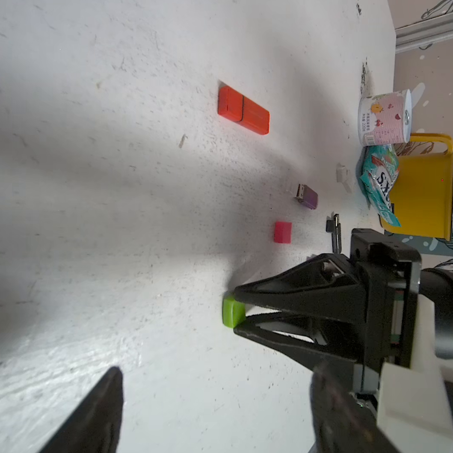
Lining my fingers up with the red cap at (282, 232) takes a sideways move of 57 mm right.
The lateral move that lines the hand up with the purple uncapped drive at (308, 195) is 93 mm right.
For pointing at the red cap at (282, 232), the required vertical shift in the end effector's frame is down.
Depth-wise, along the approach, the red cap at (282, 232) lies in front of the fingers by 152 mm.
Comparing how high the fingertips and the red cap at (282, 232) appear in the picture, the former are lower.
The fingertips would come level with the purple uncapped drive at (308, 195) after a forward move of 204 mm.
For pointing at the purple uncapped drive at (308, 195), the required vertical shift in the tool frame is down.
